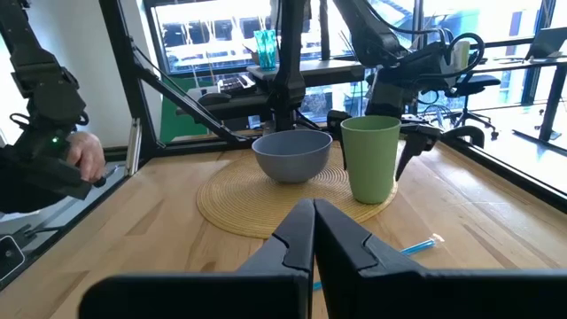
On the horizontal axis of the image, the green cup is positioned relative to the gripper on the right.
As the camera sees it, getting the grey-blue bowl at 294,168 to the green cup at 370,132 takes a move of 99 mm right, 51 mm up and 92 mm back.
